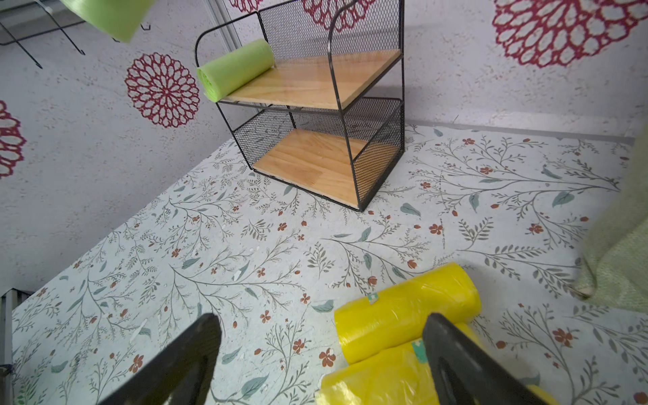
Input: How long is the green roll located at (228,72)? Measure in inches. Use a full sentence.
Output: Measured along its longest side, the green roll located at (228,72) is about 5.4 in.
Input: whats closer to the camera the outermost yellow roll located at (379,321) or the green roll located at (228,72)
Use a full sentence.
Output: In the comparison between the outermost yellow roll located at (379,321) and the green roll located at (228,72), the closer to the camera is the outermost yellow roll.
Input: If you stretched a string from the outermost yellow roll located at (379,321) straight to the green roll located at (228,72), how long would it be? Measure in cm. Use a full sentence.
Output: The vector from the outermost yellow roll located at (379,321) to the green roll located at (228,72) has a length of 41.1 cm.
